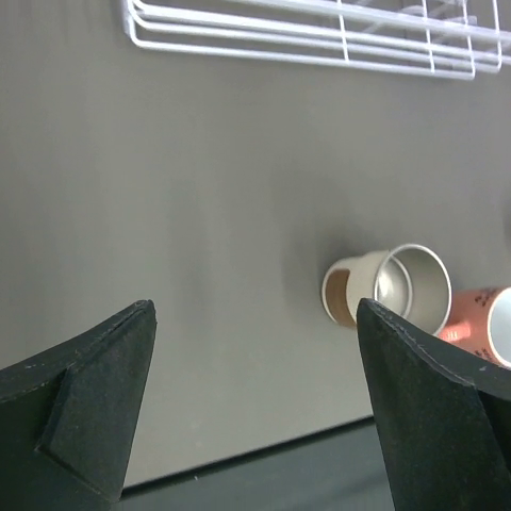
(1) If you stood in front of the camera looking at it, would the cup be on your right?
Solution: no
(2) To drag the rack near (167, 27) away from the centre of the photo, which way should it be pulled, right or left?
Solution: left
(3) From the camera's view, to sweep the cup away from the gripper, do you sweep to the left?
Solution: no
